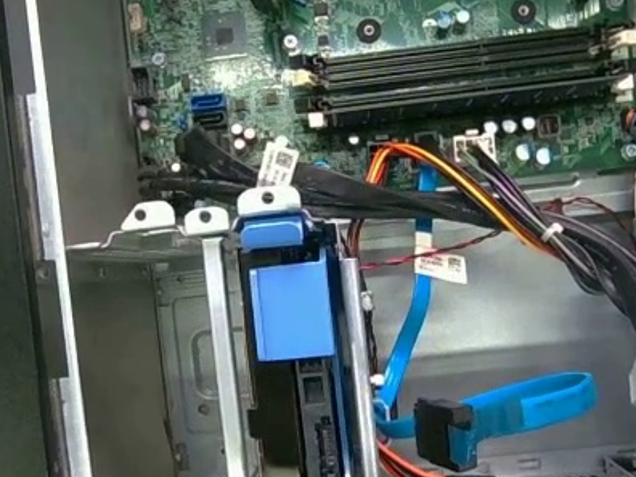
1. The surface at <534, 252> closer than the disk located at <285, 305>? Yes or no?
No.
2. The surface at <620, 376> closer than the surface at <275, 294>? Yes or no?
No.
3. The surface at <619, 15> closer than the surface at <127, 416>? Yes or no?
No.
